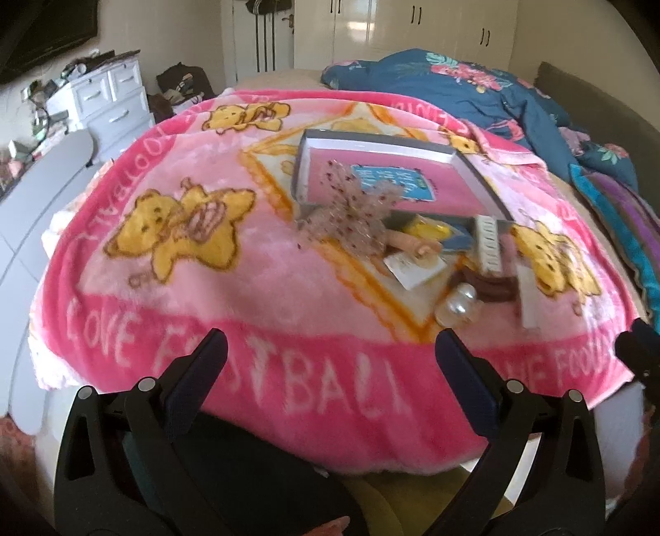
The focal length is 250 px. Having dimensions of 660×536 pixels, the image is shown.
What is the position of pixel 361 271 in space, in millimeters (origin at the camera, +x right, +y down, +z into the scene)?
(32, 8, 253)

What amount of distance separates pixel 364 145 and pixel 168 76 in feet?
6.86

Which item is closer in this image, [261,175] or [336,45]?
[261,175]

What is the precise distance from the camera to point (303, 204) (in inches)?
10.38

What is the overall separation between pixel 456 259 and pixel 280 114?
53.0 centimetres

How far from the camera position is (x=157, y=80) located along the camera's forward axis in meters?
1.30

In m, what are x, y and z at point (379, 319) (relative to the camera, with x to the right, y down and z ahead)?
(0.043, 0.050, 0.217)

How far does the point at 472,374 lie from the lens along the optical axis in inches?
2.84

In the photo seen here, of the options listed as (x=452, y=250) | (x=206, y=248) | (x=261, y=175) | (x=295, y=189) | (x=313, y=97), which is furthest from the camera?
(x=313, y=97)

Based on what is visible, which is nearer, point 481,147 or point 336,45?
point 481,147

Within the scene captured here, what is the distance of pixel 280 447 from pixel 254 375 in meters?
0.06

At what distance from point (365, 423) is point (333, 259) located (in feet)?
0.52

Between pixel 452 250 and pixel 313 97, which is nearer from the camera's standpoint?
pixel 452 250

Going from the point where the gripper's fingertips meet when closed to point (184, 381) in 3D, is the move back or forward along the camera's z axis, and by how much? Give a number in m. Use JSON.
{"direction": "back", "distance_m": 0.064}

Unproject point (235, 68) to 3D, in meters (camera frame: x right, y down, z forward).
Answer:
(-1.227, -2.526, 2.420)

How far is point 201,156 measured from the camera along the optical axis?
0.39m

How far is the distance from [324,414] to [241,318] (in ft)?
0.34

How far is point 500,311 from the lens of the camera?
227 millimetres

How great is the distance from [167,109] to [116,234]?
1437mm

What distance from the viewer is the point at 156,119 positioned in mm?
1089

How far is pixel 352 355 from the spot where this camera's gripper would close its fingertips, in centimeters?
7.7

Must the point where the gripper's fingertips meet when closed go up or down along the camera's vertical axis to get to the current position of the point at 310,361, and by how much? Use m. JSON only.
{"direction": "down", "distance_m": 0.042}

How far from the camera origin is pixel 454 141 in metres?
0.50

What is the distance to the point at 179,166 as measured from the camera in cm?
36.9

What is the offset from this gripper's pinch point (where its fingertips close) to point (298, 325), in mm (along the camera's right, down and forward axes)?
(-26, 17, 77)

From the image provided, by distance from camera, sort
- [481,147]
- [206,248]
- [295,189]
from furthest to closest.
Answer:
1. [481,147]
2. [295,189]
3. [206,248]

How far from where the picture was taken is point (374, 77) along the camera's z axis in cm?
63.3
